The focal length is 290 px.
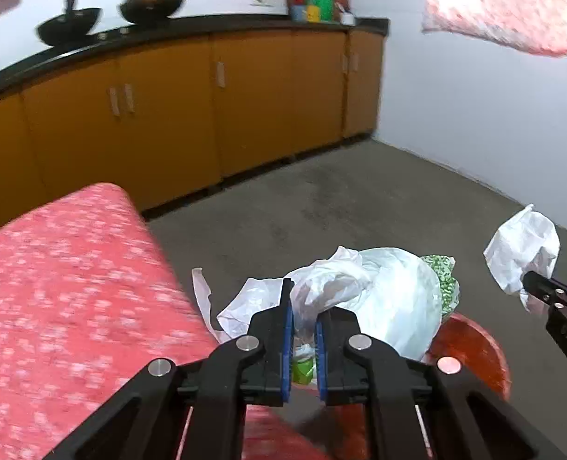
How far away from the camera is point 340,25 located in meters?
1.197

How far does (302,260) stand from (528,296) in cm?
80.5

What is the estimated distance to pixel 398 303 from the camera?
10.5 centimetres

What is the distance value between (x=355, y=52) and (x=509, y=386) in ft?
5.396

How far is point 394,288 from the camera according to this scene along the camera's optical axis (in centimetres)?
11.0

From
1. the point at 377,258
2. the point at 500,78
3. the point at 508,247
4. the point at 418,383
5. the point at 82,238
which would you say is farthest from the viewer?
the point at 500,78

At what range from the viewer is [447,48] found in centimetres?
115.4

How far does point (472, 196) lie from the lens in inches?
49.35

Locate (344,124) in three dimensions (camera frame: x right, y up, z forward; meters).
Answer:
(0.363, 0.631, 1.606)

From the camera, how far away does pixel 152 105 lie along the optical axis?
0.909 m

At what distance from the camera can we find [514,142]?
1092 mm

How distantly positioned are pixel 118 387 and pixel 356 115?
5.838 feet

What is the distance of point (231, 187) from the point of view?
1358 millimetres

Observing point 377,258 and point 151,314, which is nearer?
point 377,258

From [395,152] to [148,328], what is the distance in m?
1.789

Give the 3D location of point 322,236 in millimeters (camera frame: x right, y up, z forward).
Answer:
(143, -25, 1058)

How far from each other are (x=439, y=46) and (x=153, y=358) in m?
1.793

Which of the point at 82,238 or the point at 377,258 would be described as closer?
the point at 377,258

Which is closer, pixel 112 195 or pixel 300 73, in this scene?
pixel 112 195

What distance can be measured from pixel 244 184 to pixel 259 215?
27.9 centimetres

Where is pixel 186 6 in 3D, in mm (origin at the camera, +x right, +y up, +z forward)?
(-571, 1225, 1161)

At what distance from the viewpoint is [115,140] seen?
88.2 centimetres

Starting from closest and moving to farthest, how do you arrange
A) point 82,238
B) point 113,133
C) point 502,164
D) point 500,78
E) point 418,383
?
point 418,383 → point 82,238 → point 113,133 → point 500,78 → point 502,164
